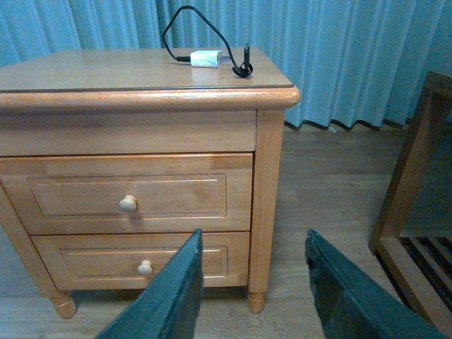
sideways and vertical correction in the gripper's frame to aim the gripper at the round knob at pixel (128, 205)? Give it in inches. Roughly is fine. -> left by 6 inches / down by 7 inches
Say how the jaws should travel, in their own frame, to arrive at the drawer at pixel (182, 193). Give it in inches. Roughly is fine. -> left by 3 inches / down by 7 inches / forward by 11 inches
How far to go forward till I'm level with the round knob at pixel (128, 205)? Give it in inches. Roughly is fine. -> 10 inches
